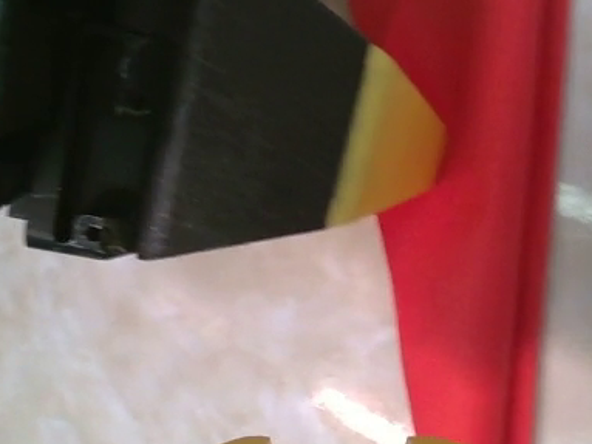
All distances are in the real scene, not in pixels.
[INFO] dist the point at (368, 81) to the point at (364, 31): 0.056 meters.
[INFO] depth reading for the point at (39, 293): 0.240 meters.
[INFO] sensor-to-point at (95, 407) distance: 0.222 meters.
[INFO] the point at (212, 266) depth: 0.189 meters.
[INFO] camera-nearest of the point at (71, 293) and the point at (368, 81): The point at (368, 81).
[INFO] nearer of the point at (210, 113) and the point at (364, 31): The point at (210, 113).
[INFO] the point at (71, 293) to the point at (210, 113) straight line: 0.152 meters.
